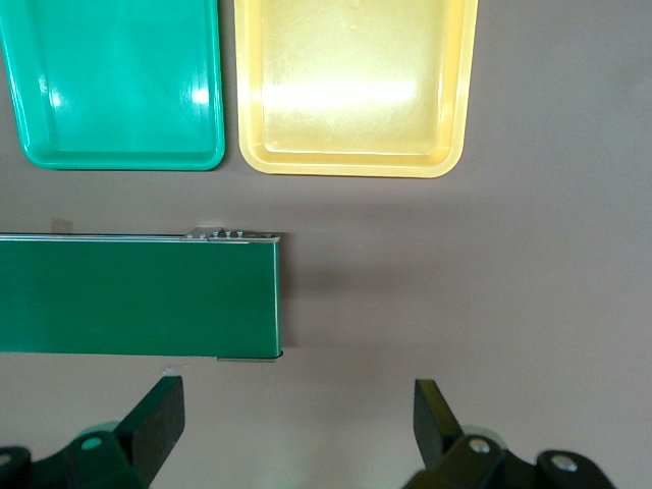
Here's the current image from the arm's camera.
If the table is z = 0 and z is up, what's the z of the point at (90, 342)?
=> 72 mm
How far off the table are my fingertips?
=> 366 mm
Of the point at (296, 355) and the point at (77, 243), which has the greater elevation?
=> the point at (77, 243)
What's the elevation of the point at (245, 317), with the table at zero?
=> 67 mm
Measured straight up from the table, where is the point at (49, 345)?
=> 73 mm
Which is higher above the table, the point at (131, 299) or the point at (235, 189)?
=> the point at (131, 299)
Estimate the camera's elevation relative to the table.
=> 509 mm
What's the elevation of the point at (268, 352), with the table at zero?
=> 65 mm
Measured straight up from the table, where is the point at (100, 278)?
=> 70 mm
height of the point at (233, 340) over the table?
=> 67 mm
